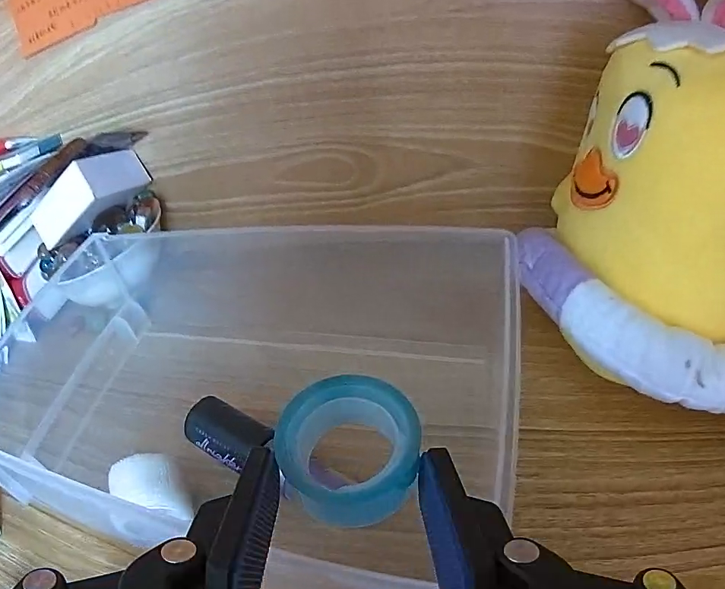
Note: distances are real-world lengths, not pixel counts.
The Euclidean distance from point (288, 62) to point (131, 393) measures 23.4cm.
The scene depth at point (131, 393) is 26.4cm.
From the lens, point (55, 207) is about 28.8cm away.
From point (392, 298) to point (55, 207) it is 25.3cm.
